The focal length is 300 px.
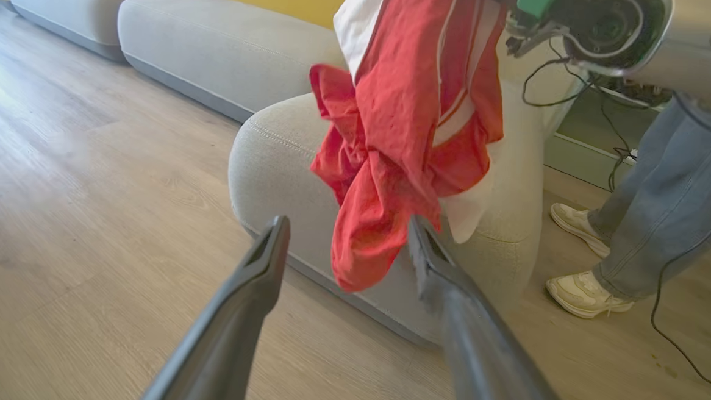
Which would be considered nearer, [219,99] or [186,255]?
[186,255]

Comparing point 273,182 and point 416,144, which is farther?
point 273,182

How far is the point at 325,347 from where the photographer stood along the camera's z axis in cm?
59.4

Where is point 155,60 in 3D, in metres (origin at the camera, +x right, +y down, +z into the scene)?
(-0.833, -0.583, 1.197)

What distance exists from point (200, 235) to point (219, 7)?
1028 millimetres

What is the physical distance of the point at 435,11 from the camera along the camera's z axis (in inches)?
7.94

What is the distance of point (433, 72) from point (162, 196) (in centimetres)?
84.5

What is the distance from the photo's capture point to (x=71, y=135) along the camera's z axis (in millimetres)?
930

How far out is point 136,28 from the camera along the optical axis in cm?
117.9

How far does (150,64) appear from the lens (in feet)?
4.027

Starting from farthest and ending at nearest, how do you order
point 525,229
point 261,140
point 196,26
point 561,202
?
1. point 561,202
2. point 196,26
3. point 261,140
4. point 525,229

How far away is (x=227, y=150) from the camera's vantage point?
1042mm

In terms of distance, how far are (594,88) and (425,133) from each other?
1515 mm

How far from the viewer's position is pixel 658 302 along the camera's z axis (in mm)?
829

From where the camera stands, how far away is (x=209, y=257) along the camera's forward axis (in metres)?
0.699

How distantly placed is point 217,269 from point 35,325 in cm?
31.6

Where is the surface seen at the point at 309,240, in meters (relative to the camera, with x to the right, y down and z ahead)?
(-0.086, 0.074, 0.554)

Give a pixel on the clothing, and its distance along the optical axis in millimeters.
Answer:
(408, 111), 218 millimeters
